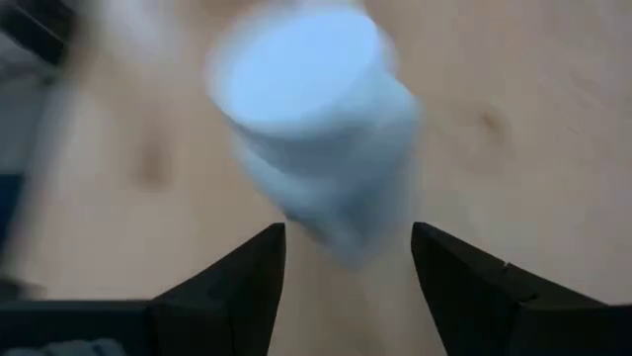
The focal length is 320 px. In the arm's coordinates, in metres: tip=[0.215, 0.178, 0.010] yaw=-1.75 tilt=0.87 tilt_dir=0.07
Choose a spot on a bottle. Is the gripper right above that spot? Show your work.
Bottle: at (316, 118)
Spot straight below the gripper: (348, 233)
Offset right in the image ≈ 0.003 m
Offset up in the image ≈ 0.010 m
Image right, in the arm's axes = (cos(yaw), sin(yaw)) = (cos(-1.75), sin(-1.75)) = (-0.178, -0.984)
Image up, in the arm's axes = (-sin(yaw), cos(yaw)) = (0.984, -0.178)
Move = offset right × image right + offset up × image up = 0.003 × (-0.178, -0.984) + 0.010 × (0.984, -0.178) = (0.009, -0.005) m
Goal = tip + move = (0.215, 0.178) + (0.009, -0.005) = (0.224, 0.173) m
Distance to move = √(0.009² + (-0.005)²) = 0.010 m
Lined up (within 0.02 m)? 0.010 < 0.02, so yes
